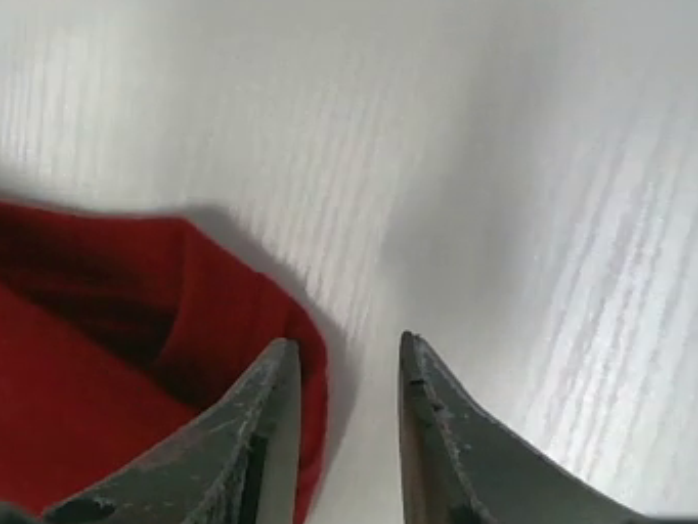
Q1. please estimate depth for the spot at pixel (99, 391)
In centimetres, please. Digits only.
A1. 20.3

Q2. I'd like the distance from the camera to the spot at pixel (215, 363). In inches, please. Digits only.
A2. 7.9

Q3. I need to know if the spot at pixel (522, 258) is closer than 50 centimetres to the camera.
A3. Yep.

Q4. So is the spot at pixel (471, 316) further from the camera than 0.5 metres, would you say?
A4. Nope.

